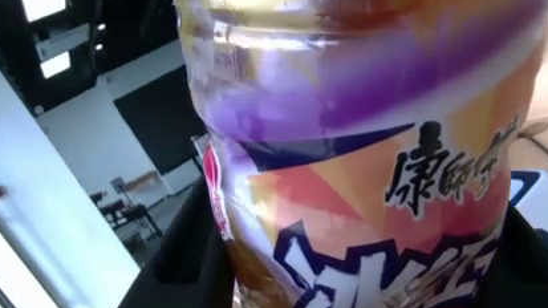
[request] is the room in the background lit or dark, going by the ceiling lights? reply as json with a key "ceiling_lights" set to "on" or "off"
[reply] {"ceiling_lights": "on"}
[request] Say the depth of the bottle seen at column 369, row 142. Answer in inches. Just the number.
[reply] 2.5
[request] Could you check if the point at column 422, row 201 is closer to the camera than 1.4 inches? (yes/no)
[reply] no
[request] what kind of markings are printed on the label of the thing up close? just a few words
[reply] large chinese characters
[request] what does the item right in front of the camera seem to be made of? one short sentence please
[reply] it looks like it's made of clear plastic with a shiny printed wrap around it.
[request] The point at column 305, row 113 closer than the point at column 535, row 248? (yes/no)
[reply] yes
